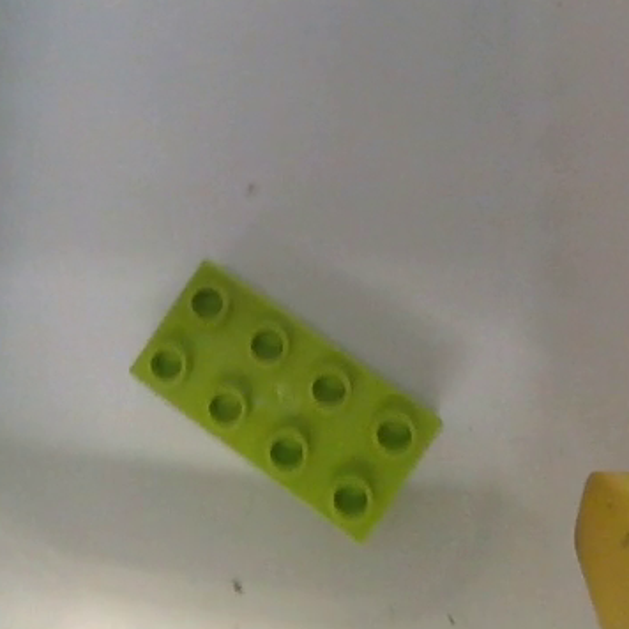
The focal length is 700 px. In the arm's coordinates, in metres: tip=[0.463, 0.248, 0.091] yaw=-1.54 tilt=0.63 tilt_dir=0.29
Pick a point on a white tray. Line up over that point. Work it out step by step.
White tray: at (60, 80)
Spot straight below the gripper: (320, 453)
Gap right in the picture: about -0.071 m
Gap up in the picture: about 0.094 m
Picture right, in the arm's axes = (cos(yaw), sin(yaw)) = (cos(-1.54), sin(-1.54)) = (0.031, -1.000)
Picture up, in the arm's axes = (-sin(yaw), cos(yaw)) = (1.000, 0.031)
Move = gap right * picture right + gap up * picture up = -0.071 * (0.031, -1.000) + 0.094 * (1.000, 0.031) = (0.092, 0.074) m
Target = tip + move = (0.463, 0.248) + (0.092, 0.074) = (0.555, 0.322) m
Length of the move = sqrt(0.092^2 + 0.074^2) = 0.118 m
Lined up to begin with (within 0.02 m)? 0.118 >= 0.02, so no
